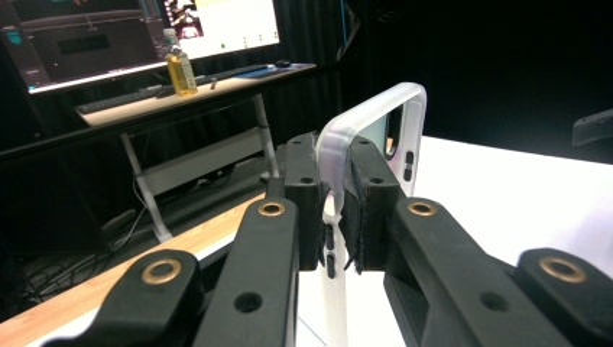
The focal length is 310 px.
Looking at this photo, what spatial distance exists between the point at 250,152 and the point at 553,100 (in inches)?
57.78

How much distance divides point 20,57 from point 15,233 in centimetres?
78.0

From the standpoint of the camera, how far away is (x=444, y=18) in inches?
46.71

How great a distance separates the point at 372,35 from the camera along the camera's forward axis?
1.415 meters

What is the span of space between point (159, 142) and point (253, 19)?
88.1 cm

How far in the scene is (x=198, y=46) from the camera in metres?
1.577

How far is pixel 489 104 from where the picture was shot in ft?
3.746

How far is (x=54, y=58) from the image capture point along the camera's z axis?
4.007 ft

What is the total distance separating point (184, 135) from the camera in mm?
1924

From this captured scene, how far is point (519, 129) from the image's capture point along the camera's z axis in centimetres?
107.8

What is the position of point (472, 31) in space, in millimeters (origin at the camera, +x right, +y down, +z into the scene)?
(594, -510, 1115)

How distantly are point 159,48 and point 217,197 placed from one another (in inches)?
36.26

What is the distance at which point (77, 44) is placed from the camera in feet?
4.139

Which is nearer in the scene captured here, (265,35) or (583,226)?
(583,226)

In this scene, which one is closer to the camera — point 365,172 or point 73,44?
point 365,172

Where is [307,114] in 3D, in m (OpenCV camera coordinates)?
(0.009, -0.480, 2.574)

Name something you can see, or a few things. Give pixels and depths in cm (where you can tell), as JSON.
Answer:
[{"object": "clear phone case", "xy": [375, 136]}, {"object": "desk", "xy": [230, 87], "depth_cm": 126.0}, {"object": "yellow bottle", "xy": [179, 68], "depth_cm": 120.4}]

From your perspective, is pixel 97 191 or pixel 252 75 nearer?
pixel 252 75
